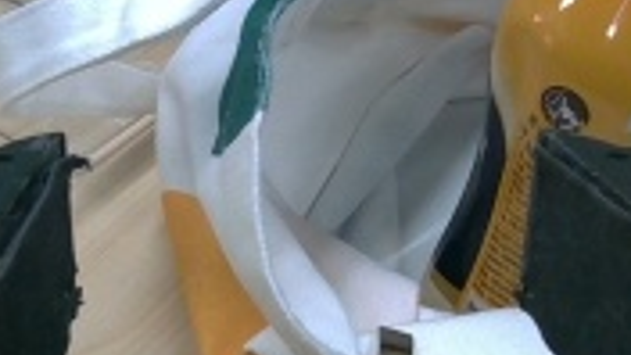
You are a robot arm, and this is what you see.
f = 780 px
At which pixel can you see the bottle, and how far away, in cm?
(629, 37), 16.7 centimeters

